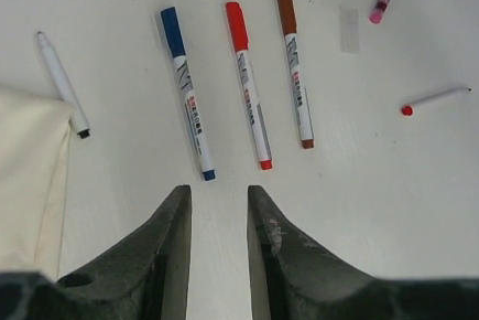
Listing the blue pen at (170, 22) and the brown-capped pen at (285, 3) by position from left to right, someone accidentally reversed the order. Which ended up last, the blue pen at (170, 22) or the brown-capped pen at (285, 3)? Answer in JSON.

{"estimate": "the blue pen"}

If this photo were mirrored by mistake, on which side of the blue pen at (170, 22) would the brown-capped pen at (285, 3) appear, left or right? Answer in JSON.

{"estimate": "left"}

